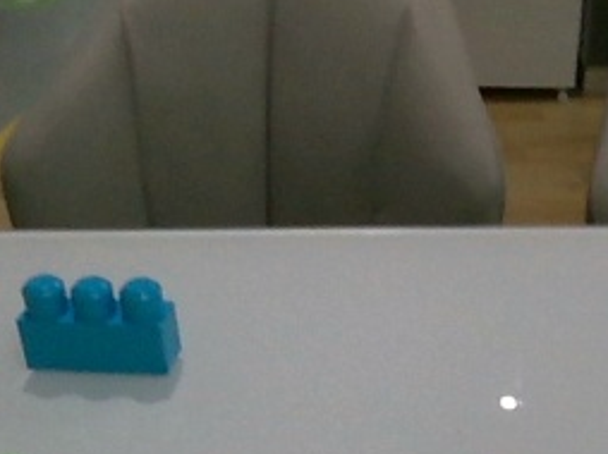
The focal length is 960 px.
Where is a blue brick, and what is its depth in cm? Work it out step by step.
Position in the image: (84, 330)
Opposite edges: (17, 322), (175, 326)
Span in the image = √((175 - 17)² + (326 - 322)²) = 158 px
Physical span ≈ 10.0 cm
Distance = focal length × physical span / span in the image = 960 × 10.0 / 158 = 60.8 cm
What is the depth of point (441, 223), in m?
0.89
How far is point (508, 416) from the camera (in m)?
0.58
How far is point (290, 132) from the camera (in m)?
0.97
